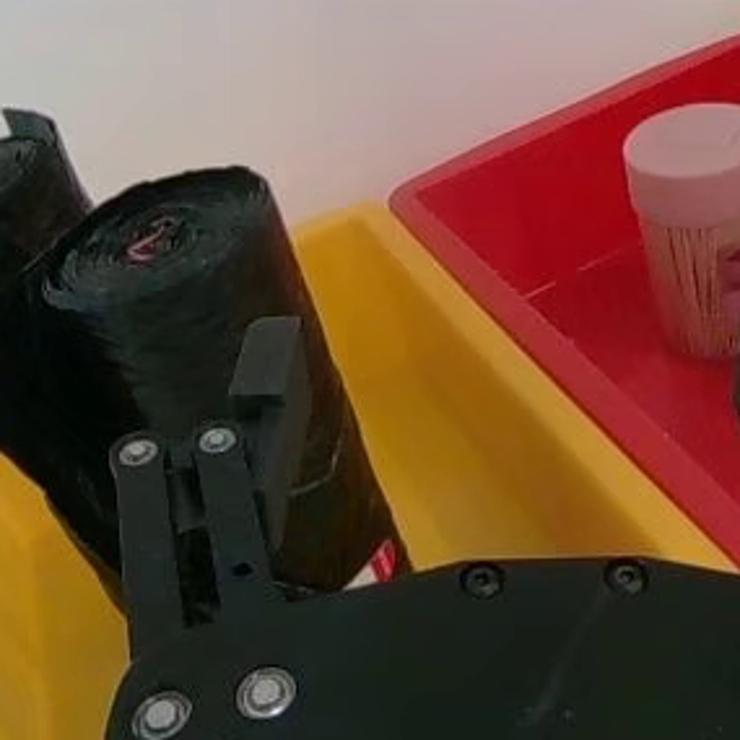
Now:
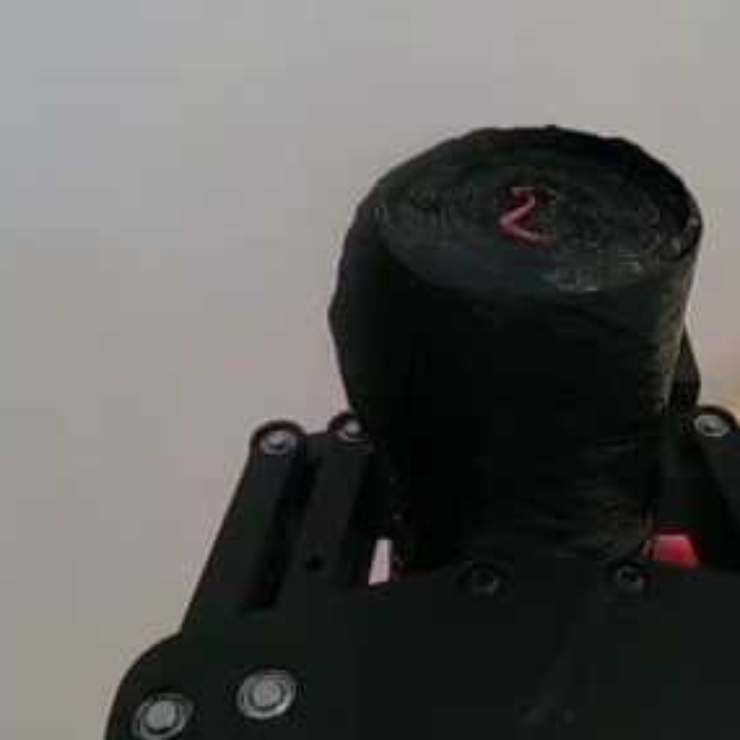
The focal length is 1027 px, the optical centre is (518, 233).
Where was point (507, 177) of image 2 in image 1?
moved
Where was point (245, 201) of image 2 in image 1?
out of view
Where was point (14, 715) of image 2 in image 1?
[133, 151]
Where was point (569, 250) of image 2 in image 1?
moved
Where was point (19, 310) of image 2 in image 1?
out of view
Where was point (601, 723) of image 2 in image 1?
on the gripper
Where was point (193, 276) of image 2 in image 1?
out of view
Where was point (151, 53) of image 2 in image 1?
out of view
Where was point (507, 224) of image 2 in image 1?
moved
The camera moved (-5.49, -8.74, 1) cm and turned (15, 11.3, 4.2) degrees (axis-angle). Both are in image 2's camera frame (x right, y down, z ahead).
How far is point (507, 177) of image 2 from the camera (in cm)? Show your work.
Match in image 1: it moved, so can't triangulate
Estimated depth: about 14.6 cm
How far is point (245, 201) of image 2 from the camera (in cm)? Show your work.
Match in image 1: out of view, so can't triangulate
Estimated depth: about 39.3 cm
